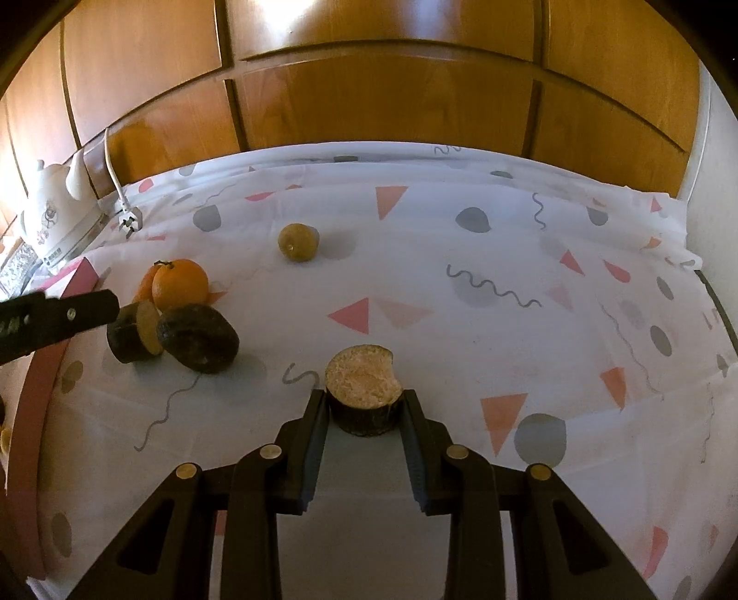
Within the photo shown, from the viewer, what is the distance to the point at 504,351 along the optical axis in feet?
0.45

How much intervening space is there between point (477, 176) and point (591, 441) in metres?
0.28

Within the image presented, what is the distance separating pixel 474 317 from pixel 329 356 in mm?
84

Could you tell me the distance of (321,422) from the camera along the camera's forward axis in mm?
99

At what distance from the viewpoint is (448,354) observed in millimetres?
139

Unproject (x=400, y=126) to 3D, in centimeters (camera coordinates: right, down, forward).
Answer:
(4.7, -24.1, 28.9)

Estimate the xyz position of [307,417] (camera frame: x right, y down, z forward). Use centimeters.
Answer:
(-1.9, 3.4, 9.5)

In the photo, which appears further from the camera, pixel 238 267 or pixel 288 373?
pixel 238 267

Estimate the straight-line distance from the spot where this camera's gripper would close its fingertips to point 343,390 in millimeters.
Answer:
27

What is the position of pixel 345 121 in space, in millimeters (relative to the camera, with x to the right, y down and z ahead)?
(-21, -247, 289)

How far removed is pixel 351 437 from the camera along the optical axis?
114mm

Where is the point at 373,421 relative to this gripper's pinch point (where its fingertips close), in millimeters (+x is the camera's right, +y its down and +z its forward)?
(3, 2, -24)

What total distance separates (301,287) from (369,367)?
0.08 m

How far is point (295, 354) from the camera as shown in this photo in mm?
144

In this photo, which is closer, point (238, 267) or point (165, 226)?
point (238, 267)

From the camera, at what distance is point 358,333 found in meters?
0.15

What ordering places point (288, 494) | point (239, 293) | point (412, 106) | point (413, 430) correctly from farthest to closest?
1. point (412, 106)
2. point (239, 293)
3. point (413, 430)
4. point (288, 494)

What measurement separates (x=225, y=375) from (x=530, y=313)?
18.0 cm

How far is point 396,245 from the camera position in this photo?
19.6 cm

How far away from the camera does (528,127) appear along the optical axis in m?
0.26

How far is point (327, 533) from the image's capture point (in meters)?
0.09

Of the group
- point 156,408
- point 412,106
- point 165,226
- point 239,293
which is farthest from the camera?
point 412,106

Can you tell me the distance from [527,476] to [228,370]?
14.2cm

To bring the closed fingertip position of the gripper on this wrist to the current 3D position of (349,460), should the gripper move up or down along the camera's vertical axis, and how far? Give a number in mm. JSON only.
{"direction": "down", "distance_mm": 21}

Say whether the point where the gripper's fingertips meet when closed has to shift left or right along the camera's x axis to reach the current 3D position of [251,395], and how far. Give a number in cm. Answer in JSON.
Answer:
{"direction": "left", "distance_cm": 5.5}

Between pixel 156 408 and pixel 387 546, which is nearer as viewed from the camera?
pixel 387 546
